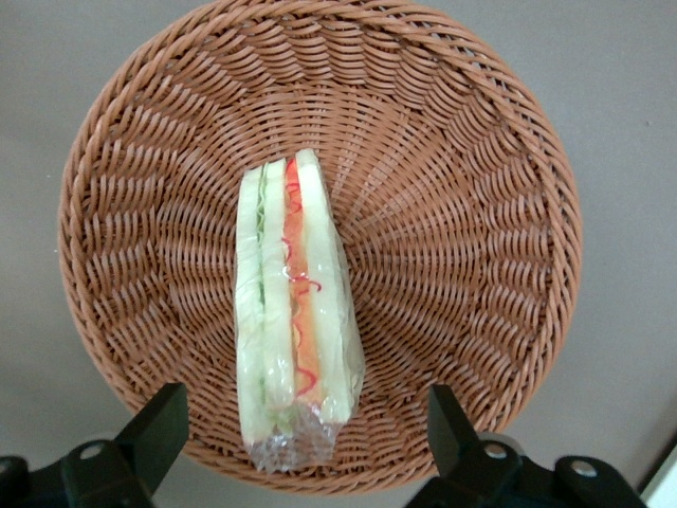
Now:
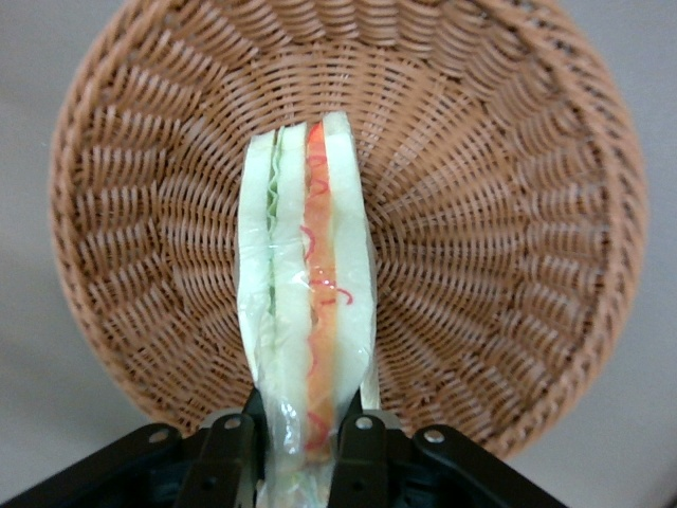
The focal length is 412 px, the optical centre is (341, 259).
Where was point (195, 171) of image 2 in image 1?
[190, 196]
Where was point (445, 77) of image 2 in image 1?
[409, 109]
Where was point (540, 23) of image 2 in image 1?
[480, 66]
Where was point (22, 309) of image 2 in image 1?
[22, 332]
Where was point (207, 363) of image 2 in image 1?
[203, 374]
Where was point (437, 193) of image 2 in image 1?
[407, 208]
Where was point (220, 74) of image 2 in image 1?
[213, 111]
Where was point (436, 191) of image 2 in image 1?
[406, 206]
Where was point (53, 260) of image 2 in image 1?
[57, 282]
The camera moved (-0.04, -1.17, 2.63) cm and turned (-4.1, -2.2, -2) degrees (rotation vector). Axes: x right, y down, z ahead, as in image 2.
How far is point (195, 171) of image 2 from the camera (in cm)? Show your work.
In image 1: (190, 196)
Lens distortion: small
With the camera's turn undone = (190, 196) rotated by (4.1, 2.2, 2) degrees = (209, 161)
Parallax in x = 209 - 195 = 14 px
Pixels from centre = 209 - 341 = -132 px
Depth = (focal length * move right - pixels from centre * move ahead) / parallax = (412 * (-0.04) - (-132) * 2.63) / 14 = (-16.48 - (-347.16)) / 14 = 330.68 / 14 = 23.6 cm
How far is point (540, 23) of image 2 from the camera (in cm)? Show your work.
In image 1: (480, 66)
Lens distortion: small
With the camera's turn undone = (480, 66) rotated by (4.1, 2.2, 2) degrees = (511, 31)
Parallax in x = 511 - 540 = -29 px
Pixels from centre = 511 - 341 = 170 px
Depth = (focal length * move right - pixels from centre * move ahead) / parallax = (412 * (-0.04) - 170 * 2.63) / (-29) = (-16.48 - 447.1) / (-29) = -463.58 / (-29) = 16.0 cm
